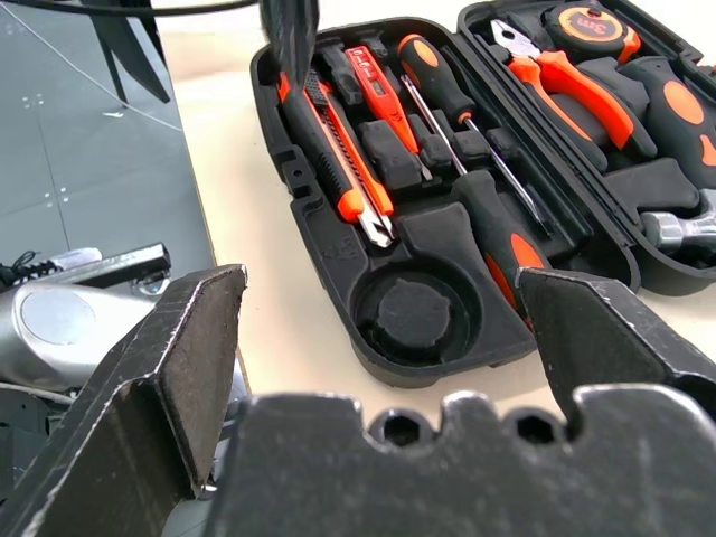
the screwdriver handle at (426, 66) grip opening - 2 cm
the tape measure depth estimate - 31 cm
